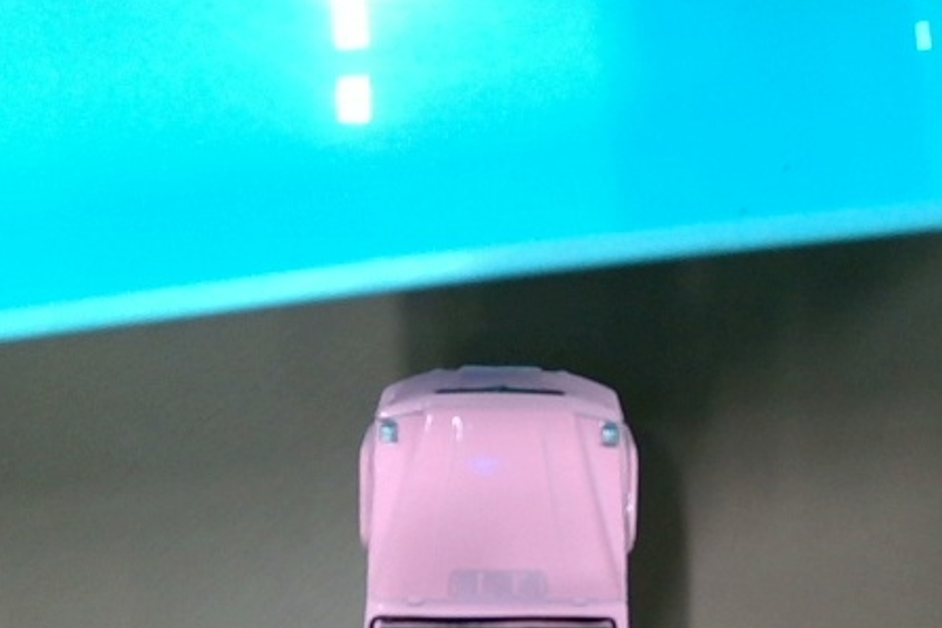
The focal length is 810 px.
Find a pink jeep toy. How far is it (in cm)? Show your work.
Position in the image: (499, 472)
Edges: (362, 537), (632, 532)
Size in pixels = √((632 - 362)² + (537 - 532)²) = 270 px
Physical size ≈ 5.1 cm
Depth = focal length × physical size / size in pixels = 810 × 5.1 / 270 = 15.3 cm
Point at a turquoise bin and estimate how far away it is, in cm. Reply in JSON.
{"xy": [145, 120], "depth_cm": 20.9}
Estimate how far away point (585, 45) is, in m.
0.205
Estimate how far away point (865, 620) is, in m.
0.218
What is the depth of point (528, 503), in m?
0.155
